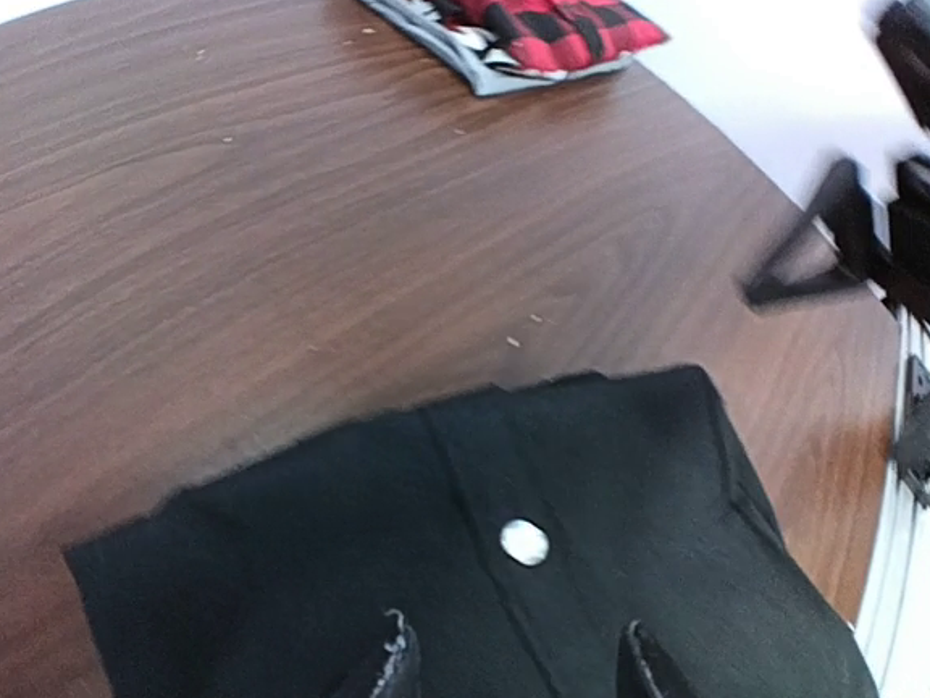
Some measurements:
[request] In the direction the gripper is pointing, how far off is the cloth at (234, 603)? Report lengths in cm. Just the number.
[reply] 2.1
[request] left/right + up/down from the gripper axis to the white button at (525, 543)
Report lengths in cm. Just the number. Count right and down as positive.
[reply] (0.2, 3.1)
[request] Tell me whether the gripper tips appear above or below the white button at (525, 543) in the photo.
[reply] below
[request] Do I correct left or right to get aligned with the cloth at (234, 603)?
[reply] left
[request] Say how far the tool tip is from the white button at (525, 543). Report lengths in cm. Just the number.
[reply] 7.2
